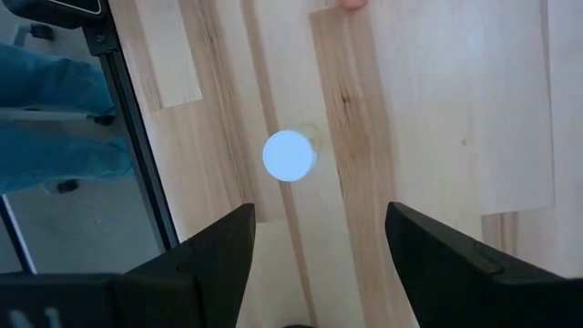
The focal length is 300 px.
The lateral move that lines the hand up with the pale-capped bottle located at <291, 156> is 0.012 m to the left.
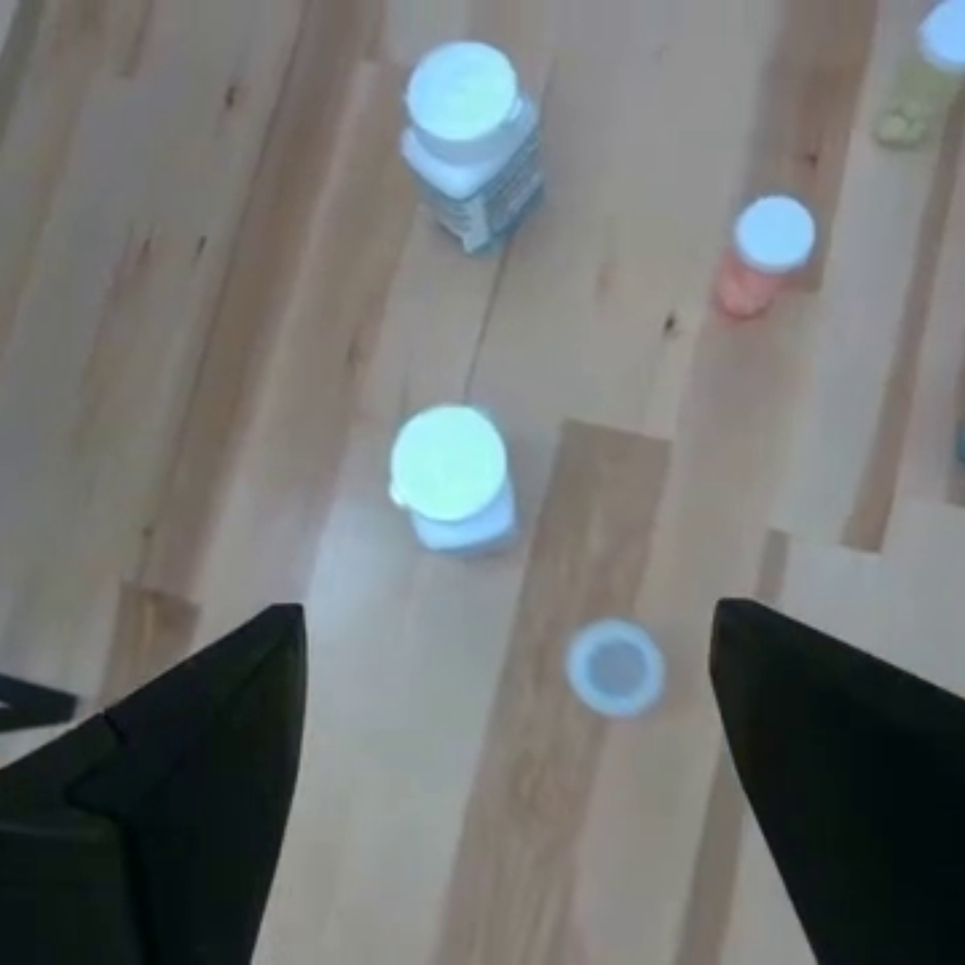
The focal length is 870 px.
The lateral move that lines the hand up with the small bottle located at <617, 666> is 0.053 m to the right.
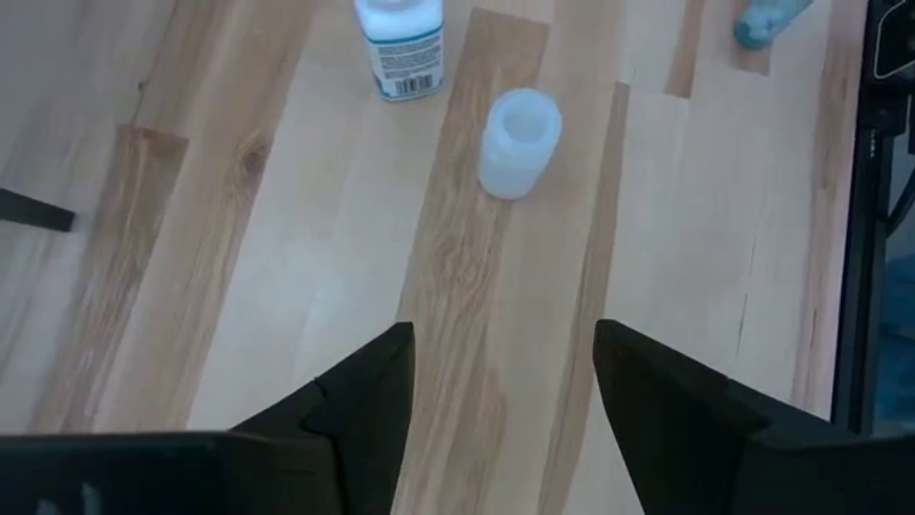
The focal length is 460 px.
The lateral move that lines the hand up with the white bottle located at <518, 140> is 0.013 m to the right.
